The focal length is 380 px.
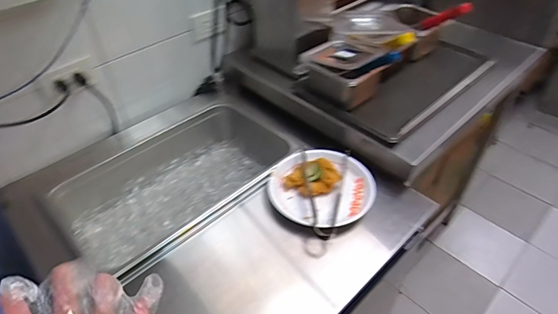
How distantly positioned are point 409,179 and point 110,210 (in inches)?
27.77

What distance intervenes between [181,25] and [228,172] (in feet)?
1.294

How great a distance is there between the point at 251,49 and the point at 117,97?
38.5cm

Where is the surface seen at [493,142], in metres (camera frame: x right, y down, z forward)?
(1.132, -0.076, 2.012)

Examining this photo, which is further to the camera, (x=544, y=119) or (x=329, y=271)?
(x=544, y=119)

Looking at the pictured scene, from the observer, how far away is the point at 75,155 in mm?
935

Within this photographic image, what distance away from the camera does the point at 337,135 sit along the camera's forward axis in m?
0.939

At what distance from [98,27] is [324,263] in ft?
2.290

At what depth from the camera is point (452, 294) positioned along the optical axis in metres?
1.564

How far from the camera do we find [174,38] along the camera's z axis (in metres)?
0.984

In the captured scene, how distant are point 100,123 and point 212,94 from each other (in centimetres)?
32.5

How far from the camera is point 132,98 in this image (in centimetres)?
97.7

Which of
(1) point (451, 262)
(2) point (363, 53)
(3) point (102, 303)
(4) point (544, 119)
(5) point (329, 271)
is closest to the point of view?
(3) point (102, 303)

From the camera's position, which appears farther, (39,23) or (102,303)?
(39,23)

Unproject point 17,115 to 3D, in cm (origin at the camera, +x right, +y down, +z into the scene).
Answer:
(-54.1, -8.5, 78.9)

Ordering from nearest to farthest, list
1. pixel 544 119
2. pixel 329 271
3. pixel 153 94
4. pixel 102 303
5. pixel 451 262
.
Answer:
pixel 102 303 < pixel 329 271 < pixel 153 94 < pixel 451 262 < pixel 544 119

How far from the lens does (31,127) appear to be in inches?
34.46

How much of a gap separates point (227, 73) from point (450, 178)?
0.777 metres

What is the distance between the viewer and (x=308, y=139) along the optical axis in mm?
1048

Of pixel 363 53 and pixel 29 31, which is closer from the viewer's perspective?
pixel 29 31

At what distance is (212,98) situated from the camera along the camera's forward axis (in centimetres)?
113.5

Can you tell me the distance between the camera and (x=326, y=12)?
0.985m

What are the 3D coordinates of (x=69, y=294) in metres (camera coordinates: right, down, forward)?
(-0.167, 0.109, 0.304)
